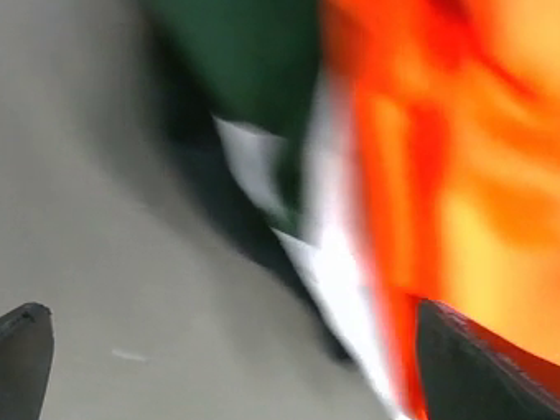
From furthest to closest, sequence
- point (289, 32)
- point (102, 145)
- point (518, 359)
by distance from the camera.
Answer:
point (102, 145) → point (289, 32) → point (518, 359)

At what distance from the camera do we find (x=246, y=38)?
0.229 m

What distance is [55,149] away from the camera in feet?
0.791

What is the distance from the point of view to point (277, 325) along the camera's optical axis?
300mm

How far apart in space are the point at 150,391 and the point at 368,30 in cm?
16.9

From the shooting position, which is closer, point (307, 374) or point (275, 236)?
point (275, 236)

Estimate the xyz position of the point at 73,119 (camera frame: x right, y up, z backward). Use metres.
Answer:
(-0.080, 0.035, -0.244)

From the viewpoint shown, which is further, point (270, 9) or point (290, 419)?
point (290, 419)

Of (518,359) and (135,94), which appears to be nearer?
(518,359)

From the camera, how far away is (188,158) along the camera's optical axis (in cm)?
23.2

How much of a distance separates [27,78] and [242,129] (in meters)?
0.083

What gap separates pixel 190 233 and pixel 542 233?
0.137 m

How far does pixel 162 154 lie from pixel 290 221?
62mm

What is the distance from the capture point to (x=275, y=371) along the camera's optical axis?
30.1cm

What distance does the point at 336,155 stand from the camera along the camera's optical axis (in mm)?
219

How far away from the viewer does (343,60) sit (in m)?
0.206

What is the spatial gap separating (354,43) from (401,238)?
0.066m

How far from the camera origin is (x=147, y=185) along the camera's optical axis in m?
0.262

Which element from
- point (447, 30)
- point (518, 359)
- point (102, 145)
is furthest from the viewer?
point (102, 145)

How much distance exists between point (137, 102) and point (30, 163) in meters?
0.050

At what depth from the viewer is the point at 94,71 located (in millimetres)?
248

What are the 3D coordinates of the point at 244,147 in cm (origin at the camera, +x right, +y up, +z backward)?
(-1.3, 2.3, -23.7)

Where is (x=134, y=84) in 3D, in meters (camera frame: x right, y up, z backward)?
(-0.059, 0.050, -0.257)
